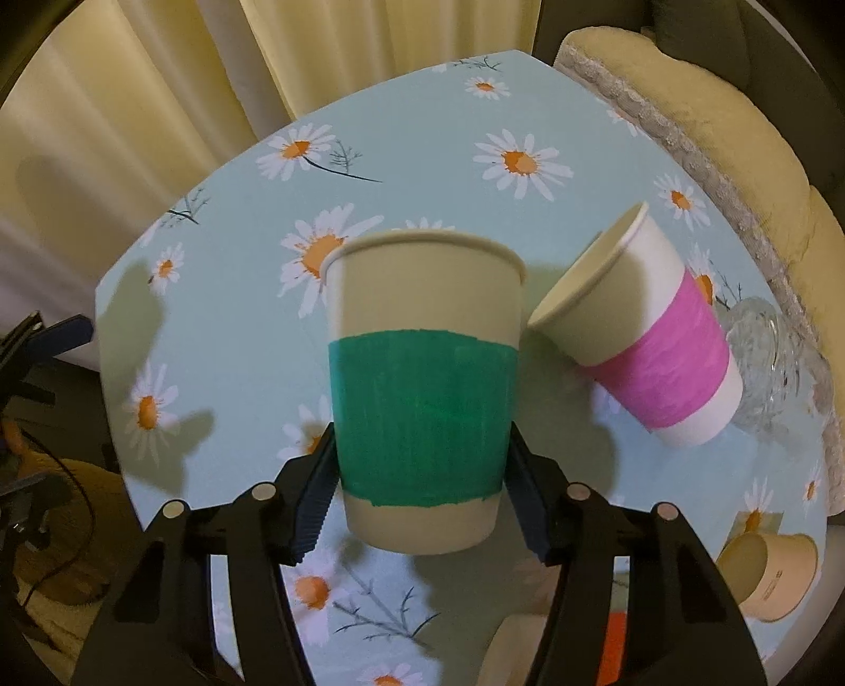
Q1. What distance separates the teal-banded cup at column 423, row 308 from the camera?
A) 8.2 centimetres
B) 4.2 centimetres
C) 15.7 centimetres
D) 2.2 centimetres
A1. A)

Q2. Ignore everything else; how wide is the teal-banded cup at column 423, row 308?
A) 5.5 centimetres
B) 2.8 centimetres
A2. A)

